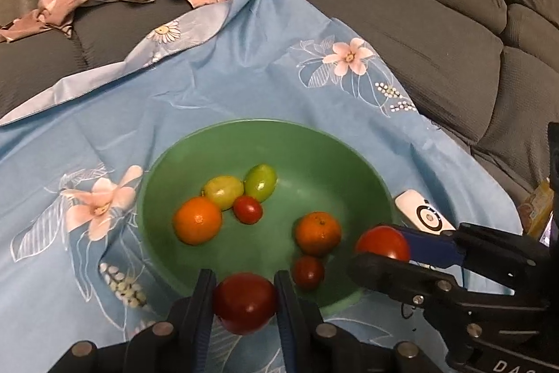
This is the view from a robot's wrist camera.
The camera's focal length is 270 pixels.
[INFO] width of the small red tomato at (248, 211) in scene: 31 millimetres
